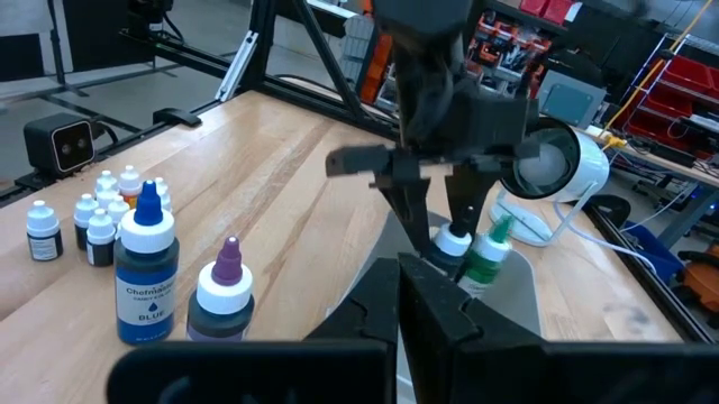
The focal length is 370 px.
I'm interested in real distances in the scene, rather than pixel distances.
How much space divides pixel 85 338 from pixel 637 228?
3.242 m

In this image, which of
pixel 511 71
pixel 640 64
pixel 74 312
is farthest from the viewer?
pixel 640 64

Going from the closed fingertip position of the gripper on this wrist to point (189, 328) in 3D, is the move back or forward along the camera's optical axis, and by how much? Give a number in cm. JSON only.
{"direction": "forward", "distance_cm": 8.7}

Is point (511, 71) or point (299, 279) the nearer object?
point (299, 279)

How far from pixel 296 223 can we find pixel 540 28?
2.098 metres

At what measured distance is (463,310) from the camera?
0.070m

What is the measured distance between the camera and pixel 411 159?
0.273m

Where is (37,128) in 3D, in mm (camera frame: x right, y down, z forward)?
(-290, -68, 325)

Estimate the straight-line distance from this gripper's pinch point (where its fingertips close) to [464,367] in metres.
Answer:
0.054

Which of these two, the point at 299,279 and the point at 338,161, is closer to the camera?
the point at 338,161

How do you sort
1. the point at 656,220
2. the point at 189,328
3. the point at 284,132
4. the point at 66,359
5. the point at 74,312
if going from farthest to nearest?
the point at 656,220, the point at 284,132, the point at 74,312, the point at 66,359, the point at 189,328

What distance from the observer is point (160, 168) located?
41.5 centimetres

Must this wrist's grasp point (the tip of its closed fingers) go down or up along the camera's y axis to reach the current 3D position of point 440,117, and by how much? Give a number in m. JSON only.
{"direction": "up", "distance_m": 0.082}

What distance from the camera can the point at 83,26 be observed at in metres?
2.188

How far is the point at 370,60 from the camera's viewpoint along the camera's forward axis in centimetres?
245.8

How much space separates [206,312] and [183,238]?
0.173 meters

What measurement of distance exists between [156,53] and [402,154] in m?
0.698

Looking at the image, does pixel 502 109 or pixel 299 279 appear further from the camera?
pixel 299 279

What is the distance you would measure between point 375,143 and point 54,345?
55.4cm

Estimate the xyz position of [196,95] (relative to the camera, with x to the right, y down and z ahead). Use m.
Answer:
(-1.208, -0.797, 2.663)

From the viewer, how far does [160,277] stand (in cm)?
21.7

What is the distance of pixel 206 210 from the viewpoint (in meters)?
0.379

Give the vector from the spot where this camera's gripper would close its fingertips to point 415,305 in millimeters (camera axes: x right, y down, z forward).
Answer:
(2, 4, -27)

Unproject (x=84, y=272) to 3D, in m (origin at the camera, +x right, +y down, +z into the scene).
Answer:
(-0.210, 0.051, 0.275)

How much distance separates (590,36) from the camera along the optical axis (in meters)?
3.536

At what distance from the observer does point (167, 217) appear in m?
0.215

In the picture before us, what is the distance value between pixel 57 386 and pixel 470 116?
0.301 metres
